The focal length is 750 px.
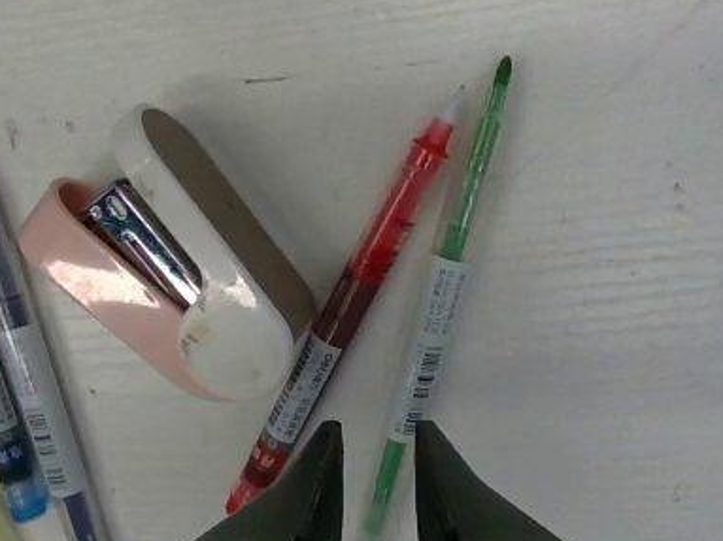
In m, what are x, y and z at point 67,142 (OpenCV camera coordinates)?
(-0.070, -0.030, 0.181)

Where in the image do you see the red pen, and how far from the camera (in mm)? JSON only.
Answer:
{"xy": [353, 295], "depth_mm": 175}

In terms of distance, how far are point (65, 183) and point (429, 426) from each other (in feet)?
0.320

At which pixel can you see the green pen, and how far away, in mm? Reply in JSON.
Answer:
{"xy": [457, 238], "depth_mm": 172}

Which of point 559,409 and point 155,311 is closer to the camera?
point 155,311

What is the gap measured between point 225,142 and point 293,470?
92 millimetres

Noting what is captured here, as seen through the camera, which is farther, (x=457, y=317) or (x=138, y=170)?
(x=457, y=317)

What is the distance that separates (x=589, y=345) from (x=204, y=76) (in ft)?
0.364

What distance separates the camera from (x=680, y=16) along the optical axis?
0.159 meters

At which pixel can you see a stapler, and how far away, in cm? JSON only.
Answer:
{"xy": [174, 276], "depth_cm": 16.3}

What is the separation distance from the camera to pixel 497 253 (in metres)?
0.176

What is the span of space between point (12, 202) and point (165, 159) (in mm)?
55

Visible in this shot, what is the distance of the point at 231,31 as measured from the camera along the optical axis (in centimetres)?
17.0

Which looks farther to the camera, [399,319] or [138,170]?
[399,319]

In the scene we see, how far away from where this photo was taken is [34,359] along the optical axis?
0.191m

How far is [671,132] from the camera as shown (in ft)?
0.542

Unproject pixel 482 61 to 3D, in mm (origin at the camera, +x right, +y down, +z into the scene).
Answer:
(27, -46, 166)

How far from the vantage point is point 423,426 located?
141 mm

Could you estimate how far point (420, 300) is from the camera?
0.592 feet

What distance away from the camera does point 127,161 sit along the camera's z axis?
15.5cm
